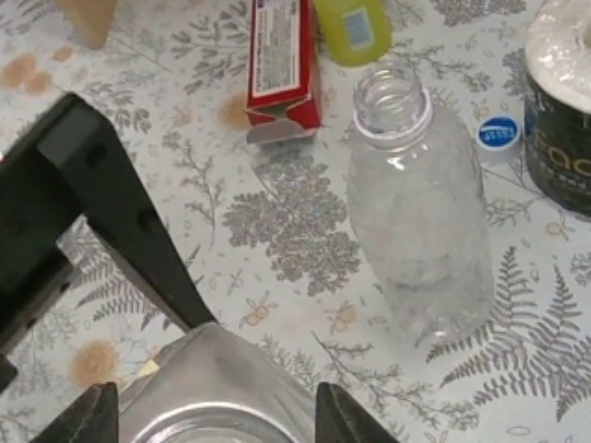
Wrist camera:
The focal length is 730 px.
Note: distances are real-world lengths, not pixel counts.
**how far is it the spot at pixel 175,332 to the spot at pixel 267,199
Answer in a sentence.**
Measured in 3D, the distance from the spot at pixel 175,332 to the spot at pixel 267,199 is 4.8 in.

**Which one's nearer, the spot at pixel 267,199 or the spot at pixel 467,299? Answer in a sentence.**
Of the spot at pixel 267,199 and the spot at pixel 467,299, the shallower in depth is the spot at pixel 467,299.

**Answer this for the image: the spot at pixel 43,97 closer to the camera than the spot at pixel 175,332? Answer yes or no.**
No.

